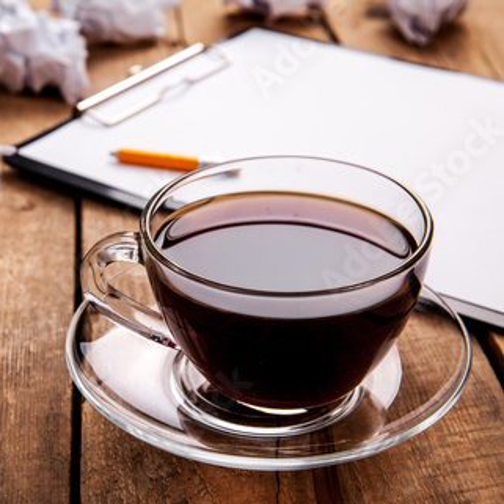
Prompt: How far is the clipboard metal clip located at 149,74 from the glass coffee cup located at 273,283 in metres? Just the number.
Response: 0.288

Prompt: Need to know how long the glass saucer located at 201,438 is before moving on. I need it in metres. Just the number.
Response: 0.135

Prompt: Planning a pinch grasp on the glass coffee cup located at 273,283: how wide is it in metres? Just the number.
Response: 0.099

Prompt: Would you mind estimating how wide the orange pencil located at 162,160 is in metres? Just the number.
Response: 0.006

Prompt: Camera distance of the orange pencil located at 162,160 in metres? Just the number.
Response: 0.635

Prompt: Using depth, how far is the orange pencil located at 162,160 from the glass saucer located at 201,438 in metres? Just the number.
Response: 0.214

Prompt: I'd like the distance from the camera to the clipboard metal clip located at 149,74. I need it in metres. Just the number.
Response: 0.733

